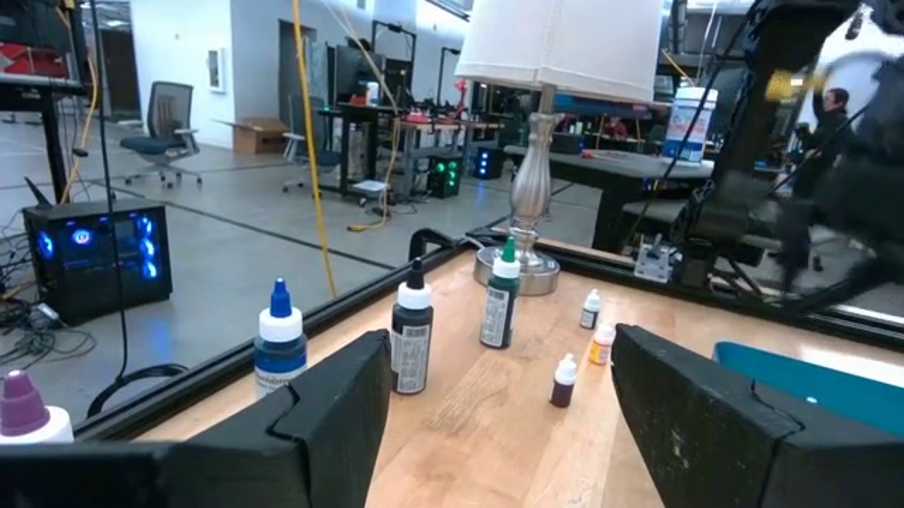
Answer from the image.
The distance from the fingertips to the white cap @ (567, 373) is 318 mm.
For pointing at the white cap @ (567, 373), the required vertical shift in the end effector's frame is down.
